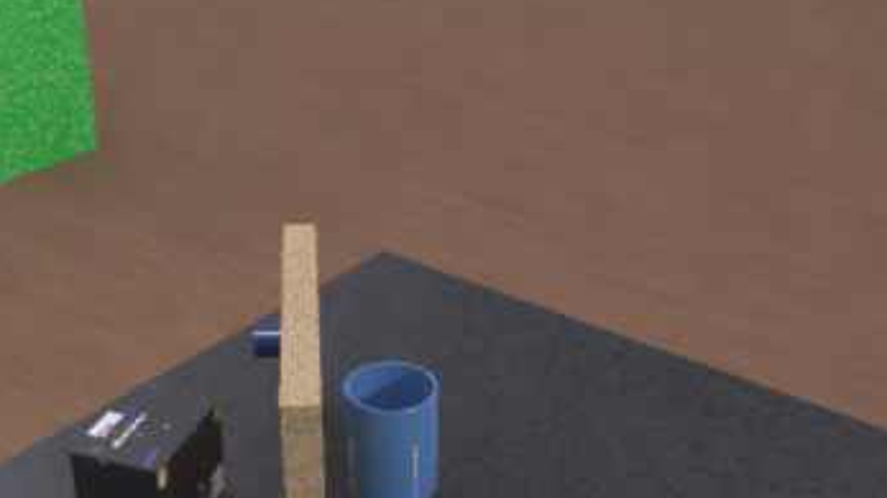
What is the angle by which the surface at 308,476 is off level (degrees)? 90
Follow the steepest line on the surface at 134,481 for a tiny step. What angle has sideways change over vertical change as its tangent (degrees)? 1
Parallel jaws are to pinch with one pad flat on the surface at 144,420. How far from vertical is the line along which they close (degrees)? 0
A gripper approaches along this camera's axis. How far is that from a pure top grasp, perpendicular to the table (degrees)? 63
